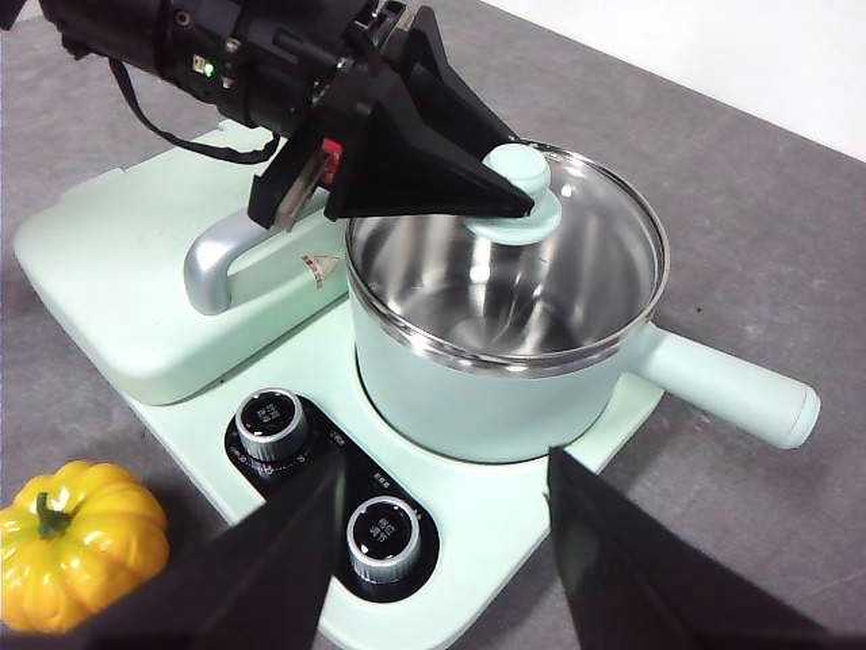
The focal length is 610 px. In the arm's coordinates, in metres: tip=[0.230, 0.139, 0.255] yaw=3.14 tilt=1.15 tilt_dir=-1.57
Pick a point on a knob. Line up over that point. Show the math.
Knob: at (517, 175)
Where the gripper would land: below the image
Error right in the image ~ 0.031 m
Error up in the image ~ 0.168 m
Image right, in the arm's axes = (cos(yaw), sin(yaw)) = (cos(3.14), sin(3.14)) = (-1.000, 0.002)
Image up, in the arm's axes = (-sin(yaw), cos(yaw)) = (-0.002, -1.000)
Move = error right * image right + error up * image up = 0.031 * (-1.000, 0.002) + 0.168 * (-0.002, -1.000) = (-0.031, -0.168) m
Goal = tip + move = (0.230, 0.139) + (-0.031, -0.168) = (0.199, -0.029) m
Distance to move = sqrt((-0.031)**2 + (-0.168)**2) = 0.171 m
Already lined up (within 0.02 m)? 0.171 >= 0.02, so no
